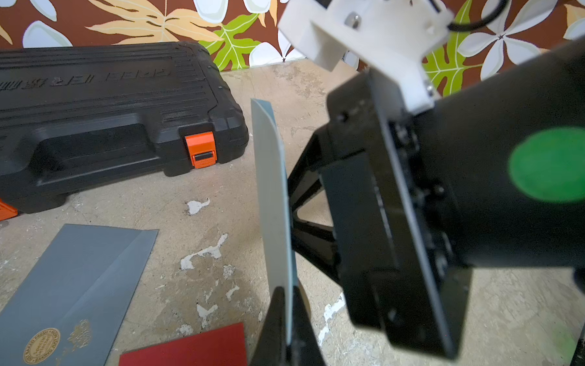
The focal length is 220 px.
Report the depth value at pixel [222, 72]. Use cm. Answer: Depth: 52.1 cm.
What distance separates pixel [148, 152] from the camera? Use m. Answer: Estimated at 0.278 m.
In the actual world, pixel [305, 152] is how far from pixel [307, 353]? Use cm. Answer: Straight line: 6.7 cm.
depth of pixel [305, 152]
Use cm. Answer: The depth is 9.8 cm.
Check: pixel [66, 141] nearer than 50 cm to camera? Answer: Yes.
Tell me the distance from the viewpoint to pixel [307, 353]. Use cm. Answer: Around 6.3 cm.
